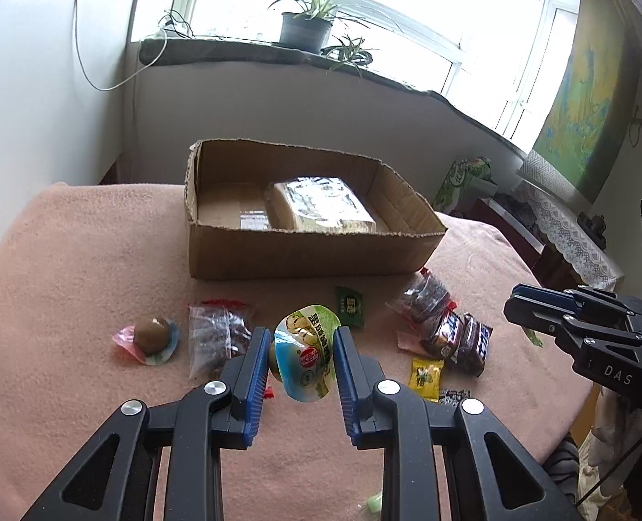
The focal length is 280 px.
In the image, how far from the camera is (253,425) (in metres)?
0.07

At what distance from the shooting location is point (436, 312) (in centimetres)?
24.1

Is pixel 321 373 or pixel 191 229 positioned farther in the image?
pixel 191 229

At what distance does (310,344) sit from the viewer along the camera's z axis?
0.357ft

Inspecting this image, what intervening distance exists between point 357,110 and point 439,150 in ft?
1.21

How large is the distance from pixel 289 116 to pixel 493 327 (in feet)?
2.25

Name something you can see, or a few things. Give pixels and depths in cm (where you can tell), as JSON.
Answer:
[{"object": "cardboard box", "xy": [307, 252], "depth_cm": 22.8}, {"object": "bread", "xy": [321, 204], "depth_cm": 28.2}, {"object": "jelly cup", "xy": [306, 353], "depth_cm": 10.7}, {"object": "pink-covered table", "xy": [56, 279]}]

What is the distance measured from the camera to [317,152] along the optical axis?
34.8 centimetres

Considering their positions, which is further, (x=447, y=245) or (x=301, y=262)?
(x=447, y=245)

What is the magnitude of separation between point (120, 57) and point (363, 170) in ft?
2.08

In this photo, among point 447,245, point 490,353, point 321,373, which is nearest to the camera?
point 321,373

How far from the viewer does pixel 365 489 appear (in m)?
0.13

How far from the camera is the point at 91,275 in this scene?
18.5 cm

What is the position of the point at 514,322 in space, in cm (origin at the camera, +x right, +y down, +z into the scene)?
(13.2, 4.1, 15.4)

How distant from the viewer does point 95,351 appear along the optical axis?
0.469 feet

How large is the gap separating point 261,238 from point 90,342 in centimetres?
15.4

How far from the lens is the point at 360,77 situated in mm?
656

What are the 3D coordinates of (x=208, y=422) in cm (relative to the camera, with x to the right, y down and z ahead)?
(-3.0, 4.4, 6.2)
